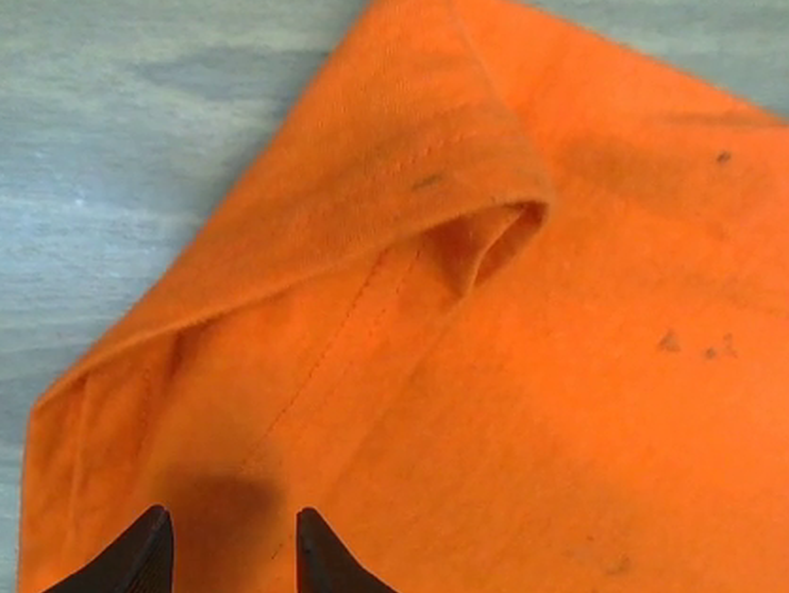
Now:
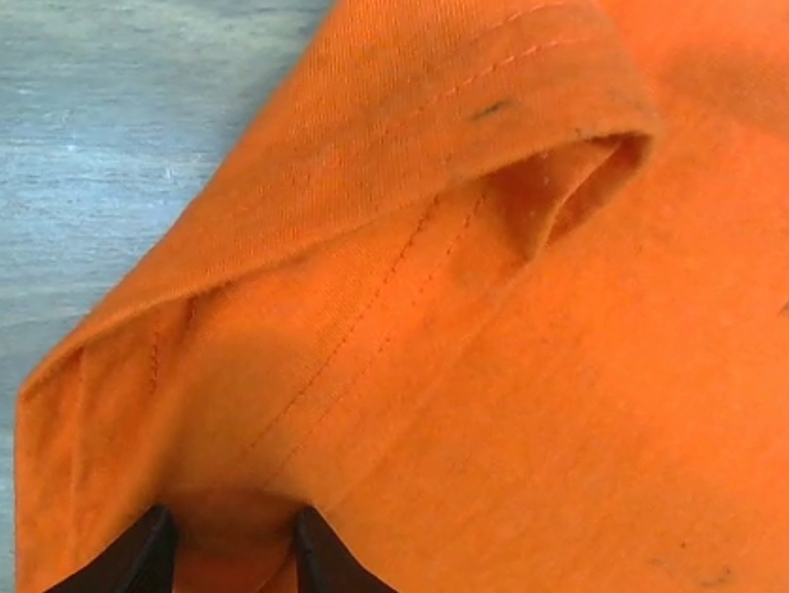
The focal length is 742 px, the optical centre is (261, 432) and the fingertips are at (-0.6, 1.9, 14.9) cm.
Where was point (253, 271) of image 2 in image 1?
[242, 305]
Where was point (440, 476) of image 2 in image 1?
[391, 481]
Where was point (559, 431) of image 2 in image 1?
[488, 442]
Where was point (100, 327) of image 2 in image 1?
[111, 352]
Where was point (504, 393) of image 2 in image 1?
[443, 410]
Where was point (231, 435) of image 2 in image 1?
[221, 445]
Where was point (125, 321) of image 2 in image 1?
[131, 347]
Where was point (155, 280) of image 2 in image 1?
[159, 313]
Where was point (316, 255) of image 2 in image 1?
[292, 293]
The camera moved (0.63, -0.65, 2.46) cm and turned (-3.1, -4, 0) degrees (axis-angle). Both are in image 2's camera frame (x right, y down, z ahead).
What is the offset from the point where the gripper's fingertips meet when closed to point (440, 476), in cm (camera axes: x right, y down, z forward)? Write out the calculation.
In image 1: (391, 481)
Lens distortion: small
With the camera's turn undone = (391, 481) rotated by (3.1, 4, 0) degrees = (445, 441)
Parallax in y = 441 − 476 = -35 px
Pixels from centre = 441 − 432 = 9 px
Depth = (focal length × move down − pixels from centre × move ahead) / parallax = (742 × (-0.65) − 9 × 2.46) / (-35) = (-482.3 − 22.14) / (-35) = -504.44 / (-35) = 14.4 cm
Right of the camera = (x − centre x) × depth / focal length = (440 − 261) × 14.4 / 742 = 3.5 cm
Down from the camera = (y − centre y) × depth / focal length = (476 − 432) × 14.4 / 742 = 0.9 cm
From the fingertips = (right, down, depth) − fingertips = (3.5, 0.9, 14.4) − (-0.6, 1.9, 14.9) = (4.1, -1.0, -0.5) cm
Between the fingers? maybe
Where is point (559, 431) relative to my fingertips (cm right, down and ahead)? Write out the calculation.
In image 1: (488, 442)
Lens distortion: small
With the camera's turn undone = (488, 442) rotated by (3.1, 4, 0) degrees = (546, 402)
Parallax in y = 402 − 431 = -29 px
Pixels from centre = 402 − 432 = -30 px
Depth = (focal length × move down − pixels from centre × move ahead) / parallax = (742 × (-0.65) − (-30) × 2.46) / (-29) = (-482.3 − (-73.8)) / (-29) = -408.5 / (-29) = 14.1 cm
Right of the camera = (x − centre x) × depth / focal length = (559 − 261) × 14.1 / 742 = 5.7 cm
Down from the camera = (y − centre y) × depth / focal length = (431 − 432) × 14.1 / 742 = 0.0 cm
From the fingertips = (right, down, depth) − fingertips = (5.7, 0.0, 14.1) − (-0.6, 1.9, 14.9) = (6.3, -1.9, -0.8) cm
Between the fingers? no
